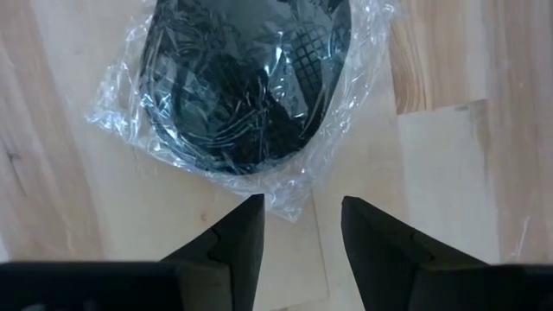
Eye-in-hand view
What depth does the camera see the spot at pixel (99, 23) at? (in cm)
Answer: 11.2 cm
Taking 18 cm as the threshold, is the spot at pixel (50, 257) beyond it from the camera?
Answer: No
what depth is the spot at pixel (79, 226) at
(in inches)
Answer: 4.8 in
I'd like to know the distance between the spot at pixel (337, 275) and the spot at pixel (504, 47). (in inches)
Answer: 5.1 in
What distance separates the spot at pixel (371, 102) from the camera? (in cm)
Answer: 12.5 cm
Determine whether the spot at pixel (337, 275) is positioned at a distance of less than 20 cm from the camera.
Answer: Yes
